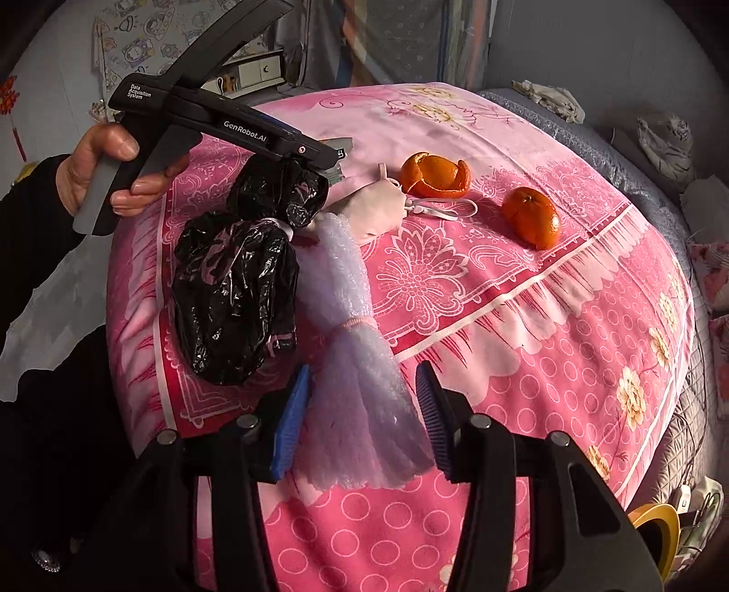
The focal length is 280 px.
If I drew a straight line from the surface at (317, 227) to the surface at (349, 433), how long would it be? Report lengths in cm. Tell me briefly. distance from the surface at (317, 227) to the surface at (349, 433) is roughly 11.4 cm
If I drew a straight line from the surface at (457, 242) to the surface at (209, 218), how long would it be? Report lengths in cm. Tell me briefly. distance from the surface at (457, 242) to the surface at (209, 218) is roughly 18.1 cm
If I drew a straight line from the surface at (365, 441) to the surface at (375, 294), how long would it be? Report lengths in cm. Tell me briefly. distance from the surface at (365, 441) to the surface at (375, 294) is roughly 10.0 cm
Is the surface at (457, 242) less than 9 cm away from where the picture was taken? no
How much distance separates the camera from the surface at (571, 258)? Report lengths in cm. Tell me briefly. The camera is separated from the surface at (571, 258) by 21.5 cm.
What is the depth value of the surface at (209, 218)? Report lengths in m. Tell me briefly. The surface at (209, 218) is at a depth of 0.147 m.
